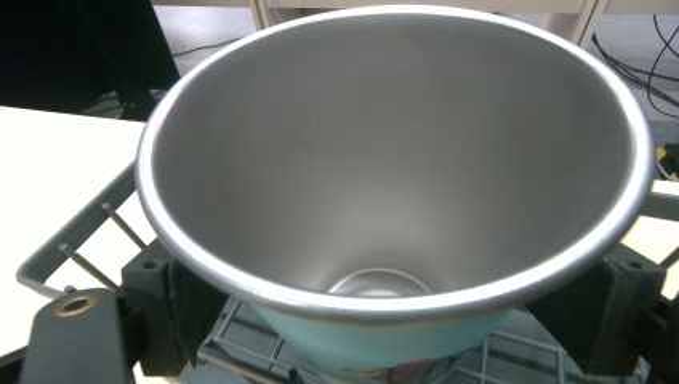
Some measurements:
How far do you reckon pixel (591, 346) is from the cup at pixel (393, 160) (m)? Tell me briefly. Just about 0.066m.
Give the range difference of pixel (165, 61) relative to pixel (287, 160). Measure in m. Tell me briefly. 1.138m more distance.
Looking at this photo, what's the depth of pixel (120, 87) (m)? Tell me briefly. That's 1.268m.
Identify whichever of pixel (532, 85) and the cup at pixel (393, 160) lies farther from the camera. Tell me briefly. The more distant is the cup at pixel (393, 160).
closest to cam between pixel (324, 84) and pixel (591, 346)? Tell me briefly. That would be pixel (591, 346).
